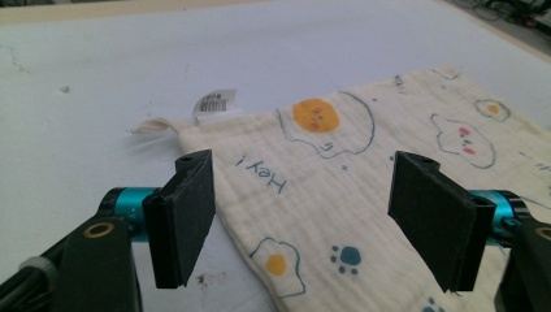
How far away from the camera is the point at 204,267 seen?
12.9 cm

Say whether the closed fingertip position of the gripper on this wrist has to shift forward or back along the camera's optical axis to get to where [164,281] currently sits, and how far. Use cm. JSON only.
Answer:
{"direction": "back", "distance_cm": 4.7}

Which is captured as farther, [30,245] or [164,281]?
[30,245]

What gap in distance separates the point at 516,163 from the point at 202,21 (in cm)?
30.1

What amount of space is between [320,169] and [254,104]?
0.070 metres

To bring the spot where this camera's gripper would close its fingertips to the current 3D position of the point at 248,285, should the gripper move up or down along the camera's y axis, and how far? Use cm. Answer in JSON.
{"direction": "down", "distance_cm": 5.1}

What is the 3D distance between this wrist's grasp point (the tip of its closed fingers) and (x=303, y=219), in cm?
5.0

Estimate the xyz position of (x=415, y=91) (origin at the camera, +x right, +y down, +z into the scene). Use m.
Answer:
(0.130, -0.060, 0.263)

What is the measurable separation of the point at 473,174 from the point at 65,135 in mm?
269

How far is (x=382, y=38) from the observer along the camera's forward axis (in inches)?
12.80

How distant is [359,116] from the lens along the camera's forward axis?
223 millimetres

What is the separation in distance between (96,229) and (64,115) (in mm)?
144

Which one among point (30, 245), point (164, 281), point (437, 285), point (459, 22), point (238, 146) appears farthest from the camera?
point (459, 22)

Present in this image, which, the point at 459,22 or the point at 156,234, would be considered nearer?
the point at 156,234

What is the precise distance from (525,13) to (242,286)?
11.569 ft

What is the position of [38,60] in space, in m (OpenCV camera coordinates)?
(-0.168, -0.068, 0.198)

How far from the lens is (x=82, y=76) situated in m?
0.195

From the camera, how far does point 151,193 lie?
0.076m

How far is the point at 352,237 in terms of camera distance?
15.3cm

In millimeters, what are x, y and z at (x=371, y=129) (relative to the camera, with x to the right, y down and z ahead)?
(73, -20, 215)

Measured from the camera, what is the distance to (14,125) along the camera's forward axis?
0.160 metres

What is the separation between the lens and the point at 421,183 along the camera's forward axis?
0.086m

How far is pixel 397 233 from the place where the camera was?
0.525ft

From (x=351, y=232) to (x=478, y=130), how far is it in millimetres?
171

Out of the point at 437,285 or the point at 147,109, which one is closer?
the point at 437,285

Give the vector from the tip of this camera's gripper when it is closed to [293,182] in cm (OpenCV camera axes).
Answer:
(0.1, 0.8, 5.6)

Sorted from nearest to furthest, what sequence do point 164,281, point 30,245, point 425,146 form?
point 164,281 → point 30,245 → point 425,146
